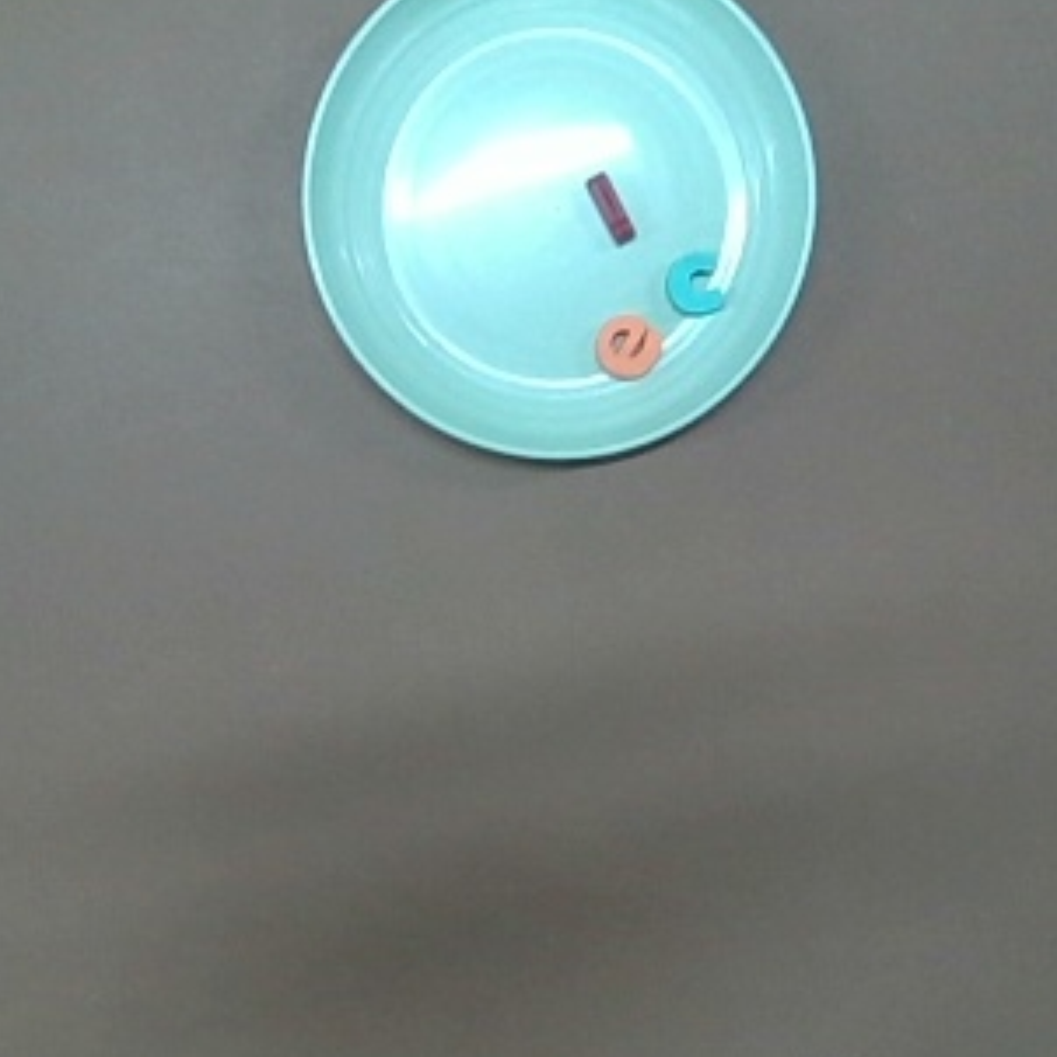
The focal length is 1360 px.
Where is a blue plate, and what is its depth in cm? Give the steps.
Pixel: (533, 64)
Edges: (306, 196), (813, 196)
Size in the image = 813 - 306 = 507 px
True size ≈ 19.6 cm
Distance from the camera = focal length × true size / size in the image = 1360 × 19.6 / 507 = 52.6 cm
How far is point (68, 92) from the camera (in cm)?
53.5
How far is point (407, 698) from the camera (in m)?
0.571
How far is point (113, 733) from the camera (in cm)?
57.1
